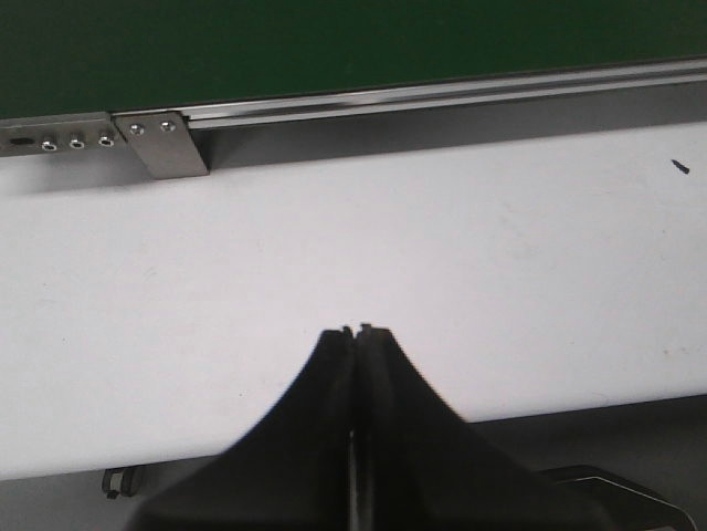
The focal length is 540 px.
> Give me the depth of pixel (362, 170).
34.9 cm.
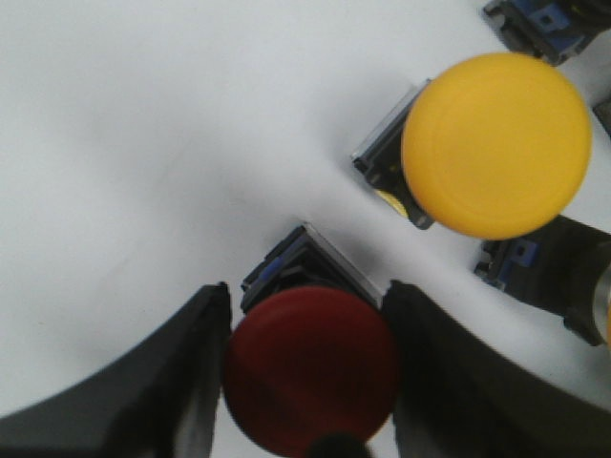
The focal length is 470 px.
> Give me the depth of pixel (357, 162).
15.3 cm.
